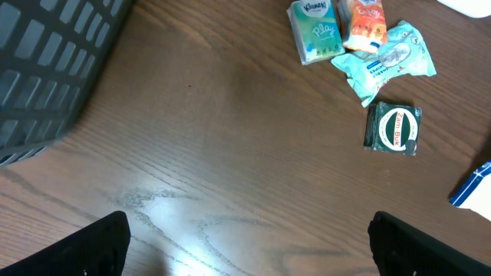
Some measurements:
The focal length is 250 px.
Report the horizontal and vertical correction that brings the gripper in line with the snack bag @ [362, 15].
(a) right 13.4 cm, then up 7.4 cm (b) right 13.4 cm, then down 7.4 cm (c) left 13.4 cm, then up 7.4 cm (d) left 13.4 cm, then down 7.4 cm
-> (a) right 13.4 cm, then up 7.4 cm
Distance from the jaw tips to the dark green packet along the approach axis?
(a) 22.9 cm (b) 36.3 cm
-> (a) 22.9 cm
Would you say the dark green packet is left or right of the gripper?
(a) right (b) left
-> (a) right
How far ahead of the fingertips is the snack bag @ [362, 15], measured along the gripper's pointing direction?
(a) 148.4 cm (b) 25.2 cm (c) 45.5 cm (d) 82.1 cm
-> (b) 25.2 cm
